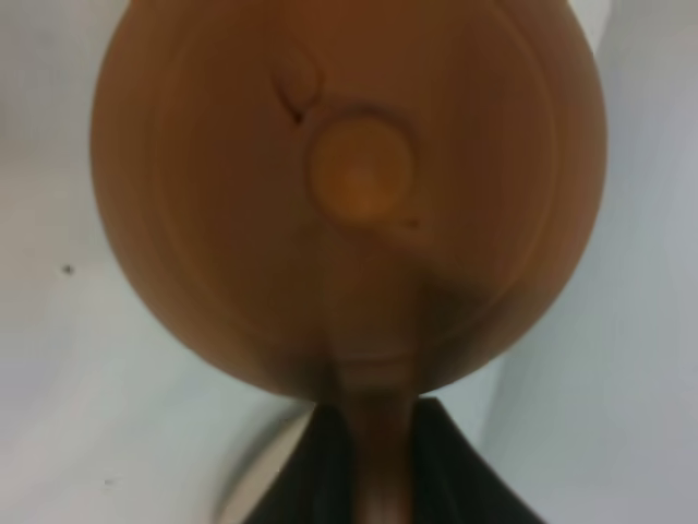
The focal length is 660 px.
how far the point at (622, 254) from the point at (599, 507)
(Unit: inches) Around 7.1 inches.
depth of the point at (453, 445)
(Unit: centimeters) Around 9.6 centimeters.
